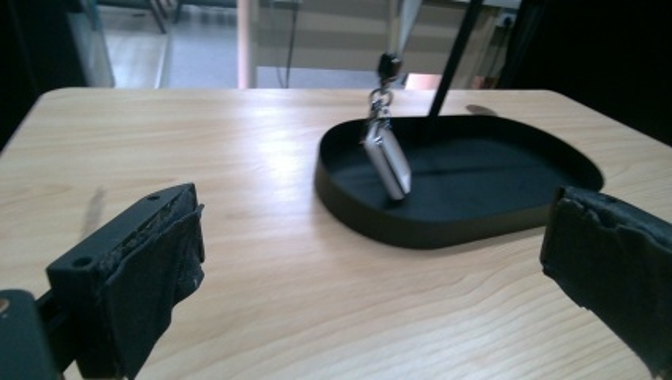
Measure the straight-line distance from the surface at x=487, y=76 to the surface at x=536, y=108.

They're about 147.7 cm apart.

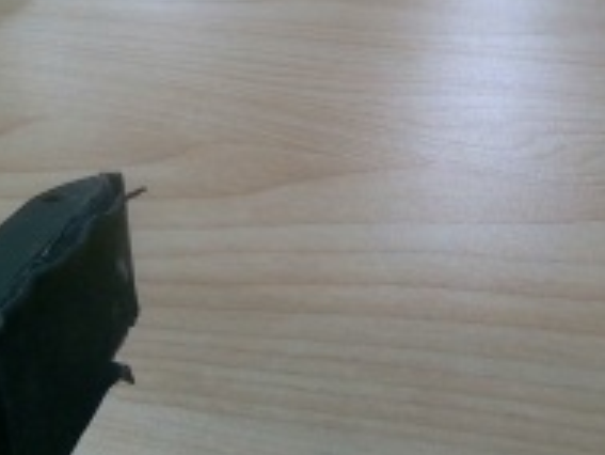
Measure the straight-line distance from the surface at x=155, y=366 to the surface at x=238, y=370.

They're about 1.8 cm apart.

